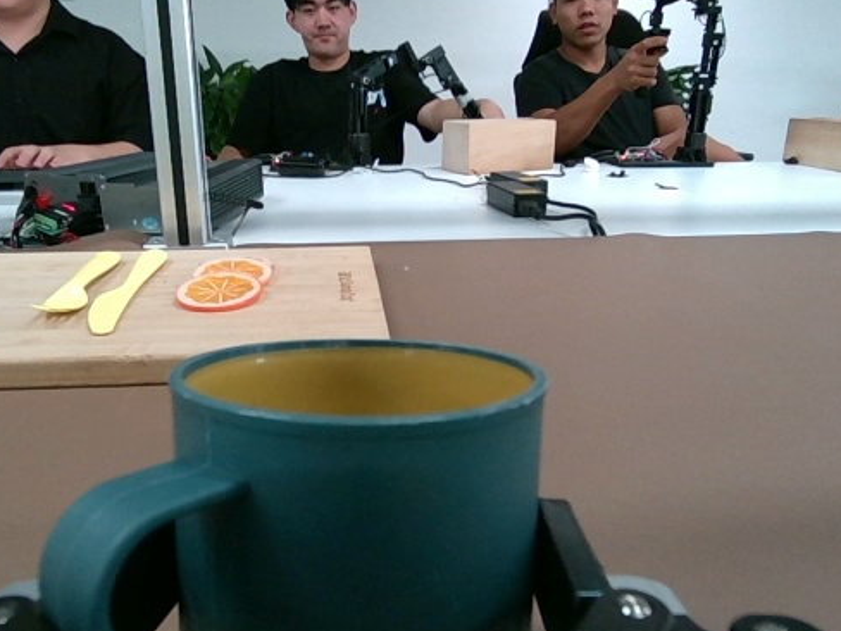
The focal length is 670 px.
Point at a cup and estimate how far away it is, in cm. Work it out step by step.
Position in the image: (347, 492)
Endpoints: (61, 518), (535, 518)
Apparent size = 535 - 61 = 474 px
Physical size ~ 8.2 cm
Depth = focal length * physical size / apparent size = 670 * 8.2 / 474 = 11.6 cm
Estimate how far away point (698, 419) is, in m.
0.328
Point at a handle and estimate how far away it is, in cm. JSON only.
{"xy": [102, 538], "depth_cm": 9.8}
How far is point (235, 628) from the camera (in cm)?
11.4
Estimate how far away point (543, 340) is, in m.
0.426
